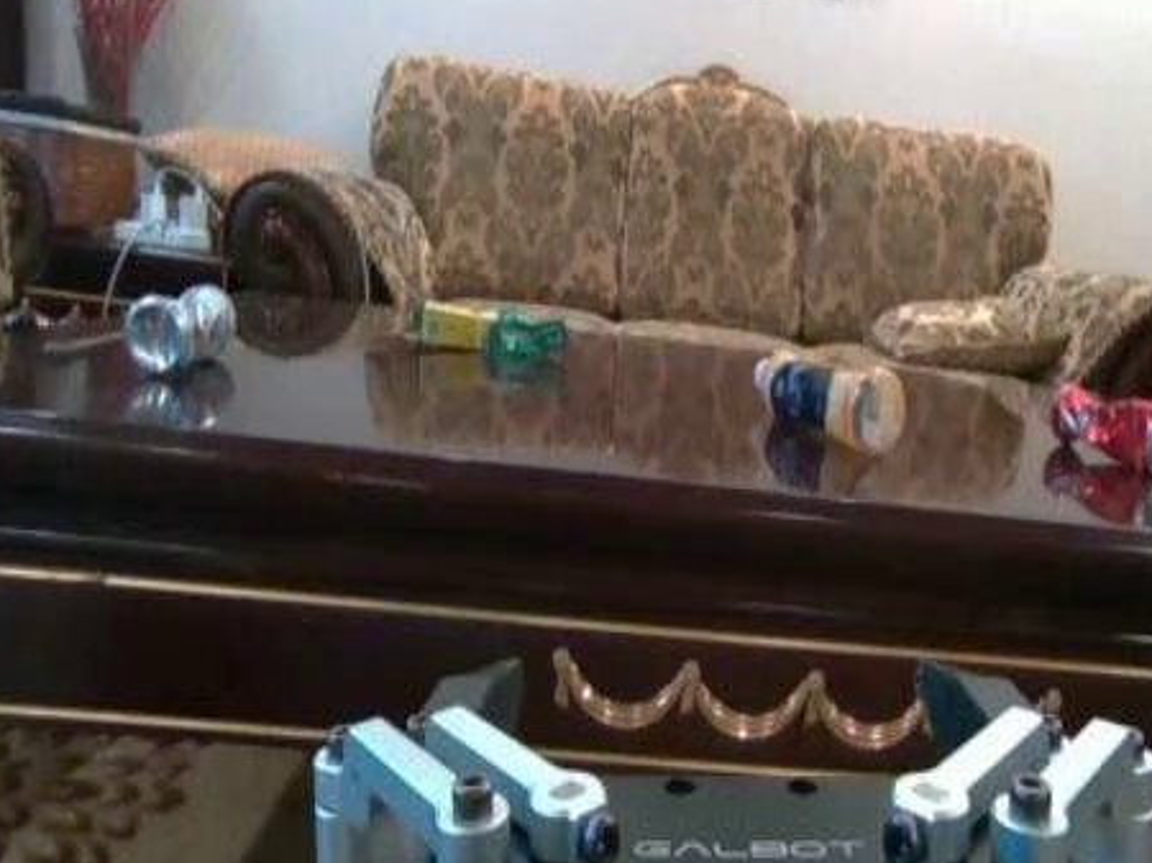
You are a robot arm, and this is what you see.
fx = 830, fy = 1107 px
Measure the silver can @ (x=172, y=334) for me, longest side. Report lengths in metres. 0.105 metres
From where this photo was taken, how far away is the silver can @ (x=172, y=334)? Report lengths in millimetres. 775 millimetres
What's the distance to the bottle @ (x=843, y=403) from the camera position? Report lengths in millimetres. 830 millimetres
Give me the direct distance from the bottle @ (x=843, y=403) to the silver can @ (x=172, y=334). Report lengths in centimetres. 64.5 centimetres
